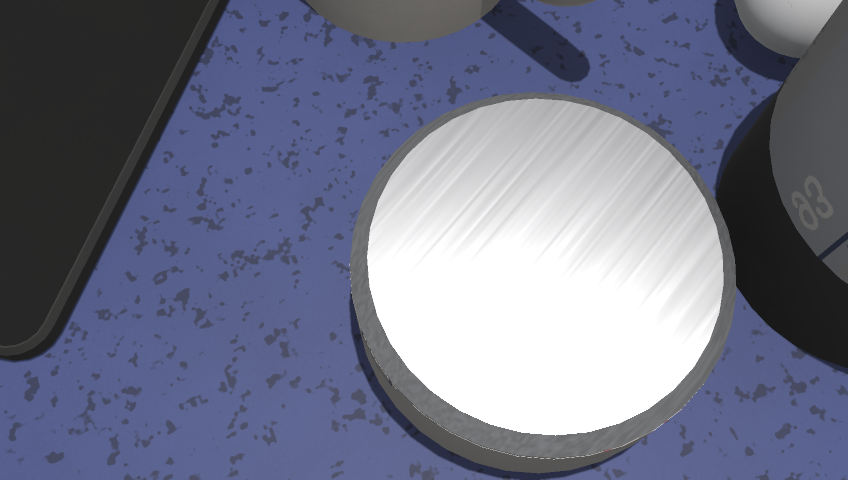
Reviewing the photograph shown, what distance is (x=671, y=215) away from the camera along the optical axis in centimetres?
20.2

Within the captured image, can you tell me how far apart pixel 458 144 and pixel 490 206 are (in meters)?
0.017

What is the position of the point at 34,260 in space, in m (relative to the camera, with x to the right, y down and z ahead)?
(-0.096, 0.005, 0.226)

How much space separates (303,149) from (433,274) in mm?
68

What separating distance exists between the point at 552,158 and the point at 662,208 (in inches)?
1.05

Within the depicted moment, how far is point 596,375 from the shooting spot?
190 mm

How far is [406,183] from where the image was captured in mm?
205

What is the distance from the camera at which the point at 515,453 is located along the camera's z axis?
18.8cm

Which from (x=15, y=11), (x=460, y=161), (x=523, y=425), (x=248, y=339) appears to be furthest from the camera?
(x=15, y=11)

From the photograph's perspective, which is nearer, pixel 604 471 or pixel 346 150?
pixel 604 471

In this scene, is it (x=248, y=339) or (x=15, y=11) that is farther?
(x=15, y=11)

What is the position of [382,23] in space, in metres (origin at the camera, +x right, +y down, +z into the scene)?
(-0.011, -0.059, 0.250)

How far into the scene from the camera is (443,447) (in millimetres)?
215

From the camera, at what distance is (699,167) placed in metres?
0.245

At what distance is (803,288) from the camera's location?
20.6cm

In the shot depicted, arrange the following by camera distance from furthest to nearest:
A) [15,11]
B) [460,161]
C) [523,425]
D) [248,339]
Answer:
[15,11] > [248,339] > [460,161] > [523,425]

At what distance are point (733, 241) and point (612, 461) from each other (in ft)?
0.203

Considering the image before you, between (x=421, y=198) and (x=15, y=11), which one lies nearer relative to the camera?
(x=421, y=198)

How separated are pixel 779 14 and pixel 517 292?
10.4 centimetres

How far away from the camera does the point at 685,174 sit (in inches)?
8.11

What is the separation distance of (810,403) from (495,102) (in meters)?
0.106

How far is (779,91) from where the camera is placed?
0.691ft

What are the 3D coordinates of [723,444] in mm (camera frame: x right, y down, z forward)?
(71, 49, 220)
